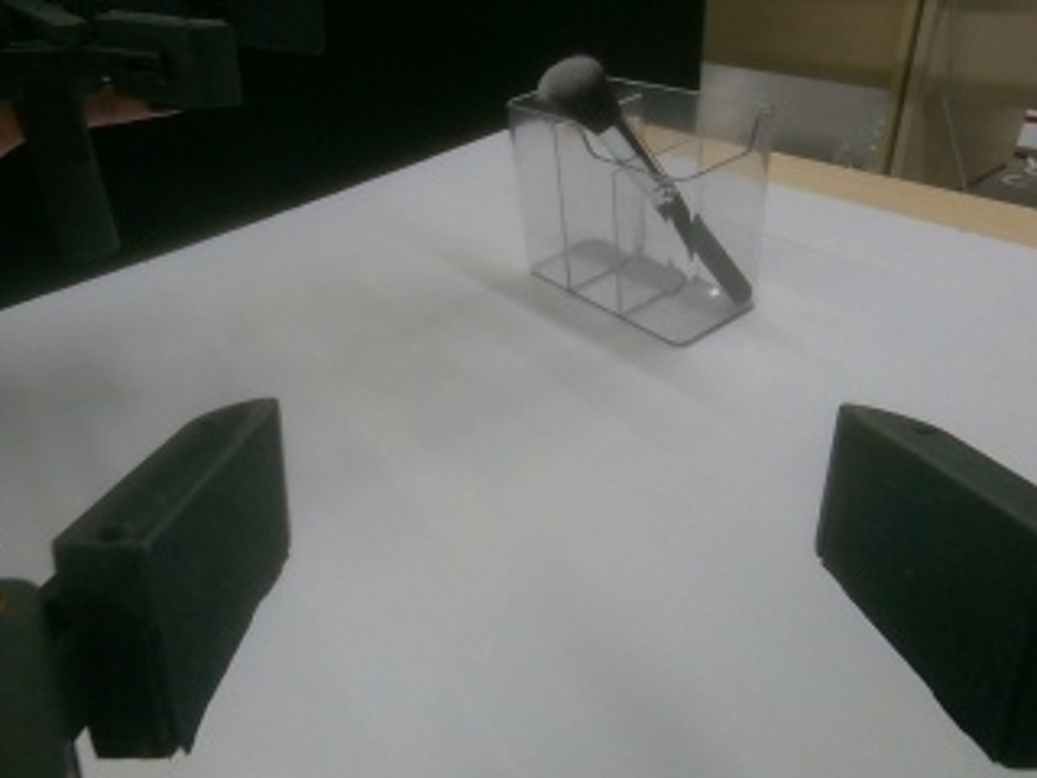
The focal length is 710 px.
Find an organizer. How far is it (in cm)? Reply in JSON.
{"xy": [610, 251], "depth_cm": 35.8}
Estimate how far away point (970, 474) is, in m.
0.070
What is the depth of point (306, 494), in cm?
30.2
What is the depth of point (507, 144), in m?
0.620
